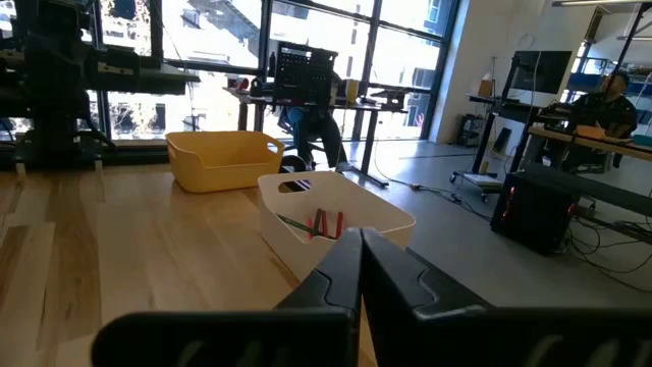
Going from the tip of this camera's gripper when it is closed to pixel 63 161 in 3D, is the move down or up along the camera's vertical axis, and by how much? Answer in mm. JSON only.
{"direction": "up", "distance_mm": 59}

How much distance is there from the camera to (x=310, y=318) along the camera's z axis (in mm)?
35

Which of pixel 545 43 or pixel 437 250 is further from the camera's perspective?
pixel 545 43

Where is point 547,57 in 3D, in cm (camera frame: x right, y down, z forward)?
(186.6, -110.2, 284.0)

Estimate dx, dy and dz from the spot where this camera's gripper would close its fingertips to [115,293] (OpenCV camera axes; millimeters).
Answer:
(-225, 89, 213)

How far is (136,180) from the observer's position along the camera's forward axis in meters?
0.575

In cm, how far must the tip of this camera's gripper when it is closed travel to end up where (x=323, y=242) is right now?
22.7

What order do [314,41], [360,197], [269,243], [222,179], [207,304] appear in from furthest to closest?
1. [314,41]
2. [222,179]
3. [360,197]
4. [269,243]
5. [207,304]

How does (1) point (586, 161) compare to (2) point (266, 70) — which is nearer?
(1) point (586, 161)

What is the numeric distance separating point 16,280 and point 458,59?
571.2cm

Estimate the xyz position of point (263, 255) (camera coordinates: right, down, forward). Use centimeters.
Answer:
(-8.9, 9.0, 42.2)

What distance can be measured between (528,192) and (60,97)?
270.8cm

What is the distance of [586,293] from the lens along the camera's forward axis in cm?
197.4

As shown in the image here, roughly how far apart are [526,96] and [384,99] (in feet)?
4.369

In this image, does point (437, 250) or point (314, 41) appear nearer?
point (437, 250)

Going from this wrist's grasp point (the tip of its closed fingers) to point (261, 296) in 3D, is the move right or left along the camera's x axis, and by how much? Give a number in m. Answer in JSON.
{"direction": "left", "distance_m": 0.087}

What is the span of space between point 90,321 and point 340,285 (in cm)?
32.3

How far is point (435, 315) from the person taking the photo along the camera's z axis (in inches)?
2.18

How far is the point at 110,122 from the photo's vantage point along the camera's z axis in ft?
9.710

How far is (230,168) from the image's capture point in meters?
0.571

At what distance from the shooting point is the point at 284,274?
15.44 inches

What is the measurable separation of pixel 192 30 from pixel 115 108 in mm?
1019

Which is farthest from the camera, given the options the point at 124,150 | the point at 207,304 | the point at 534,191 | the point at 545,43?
the point at 545,43

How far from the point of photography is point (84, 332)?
10.84 inches

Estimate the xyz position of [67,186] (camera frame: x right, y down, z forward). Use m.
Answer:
(-0.420, 0.002, 0.517)

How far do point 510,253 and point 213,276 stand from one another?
243.7 cm

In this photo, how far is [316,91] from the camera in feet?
8.383
